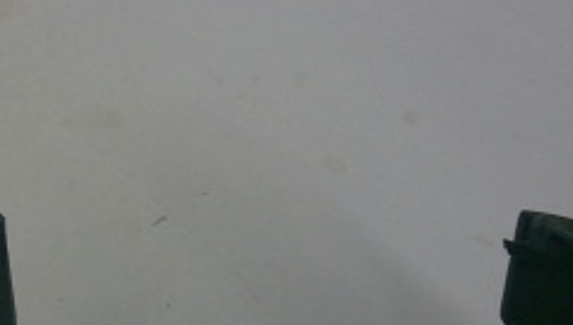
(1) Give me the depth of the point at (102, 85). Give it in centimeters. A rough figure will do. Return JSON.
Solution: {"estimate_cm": 21}
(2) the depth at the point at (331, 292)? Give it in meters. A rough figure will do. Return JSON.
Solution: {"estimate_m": 0.18}
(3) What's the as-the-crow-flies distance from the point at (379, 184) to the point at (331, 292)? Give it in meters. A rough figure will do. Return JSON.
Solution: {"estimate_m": 0.05}
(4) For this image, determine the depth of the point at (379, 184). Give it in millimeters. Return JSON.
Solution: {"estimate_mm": 208}
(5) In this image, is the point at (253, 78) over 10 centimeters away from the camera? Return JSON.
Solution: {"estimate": true}
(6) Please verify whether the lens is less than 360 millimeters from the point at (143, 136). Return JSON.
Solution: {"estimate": true}
